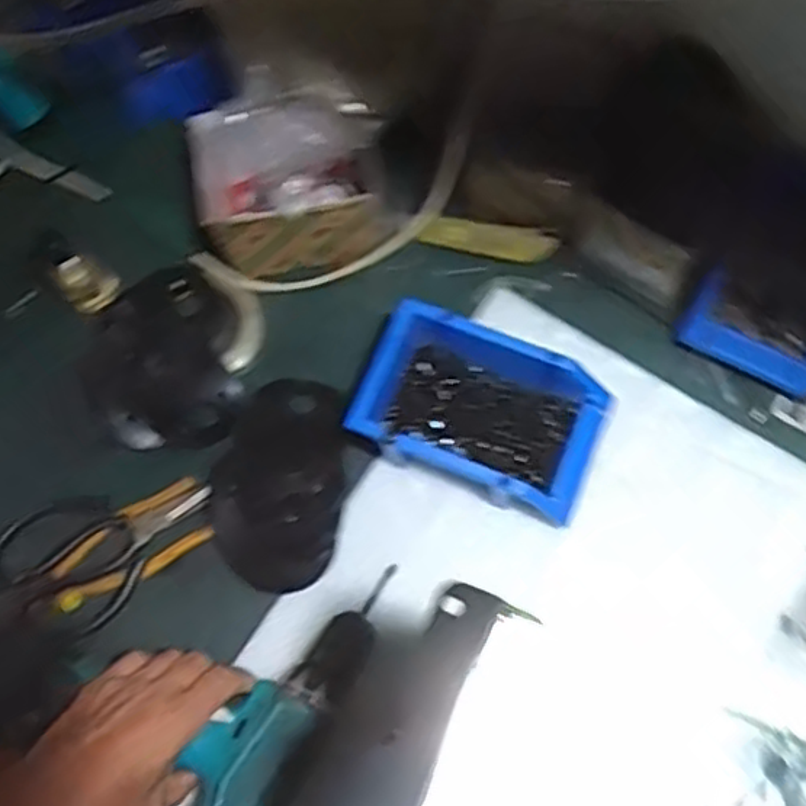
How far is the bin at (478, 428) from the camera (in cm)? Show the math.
Edges: (368, 358), (596, 452)
Real span ≈ 19.6 cm
Span in pixels = sqrt((596 - 368)^2 + (452 - 358)^2) = 247 px
Focal length ≈ 850 px
Depth = focal length * real span / span in pixels = 850 * 19.6 / 247 = 67.4 cm
